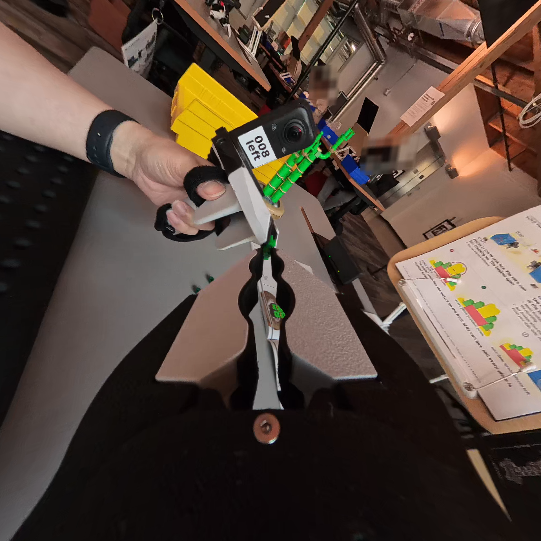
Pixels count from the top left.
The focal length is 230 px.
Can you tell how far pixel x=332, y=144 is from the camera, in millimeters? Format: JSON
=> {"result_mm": 2850}
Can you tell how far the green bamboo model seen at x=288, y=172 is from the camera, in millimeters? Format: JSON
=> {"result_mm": 453}
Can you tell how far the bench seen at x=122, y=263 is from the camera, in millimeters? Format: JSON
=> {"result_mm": 253}
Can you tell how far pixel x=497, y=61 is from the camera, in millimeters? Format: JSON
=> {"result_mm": 3957}
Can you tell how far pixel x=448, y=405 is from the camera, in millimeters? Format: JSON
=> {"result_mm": 2321}
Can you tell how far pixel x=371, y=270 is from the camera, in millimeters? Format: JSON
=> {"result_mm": 3451}
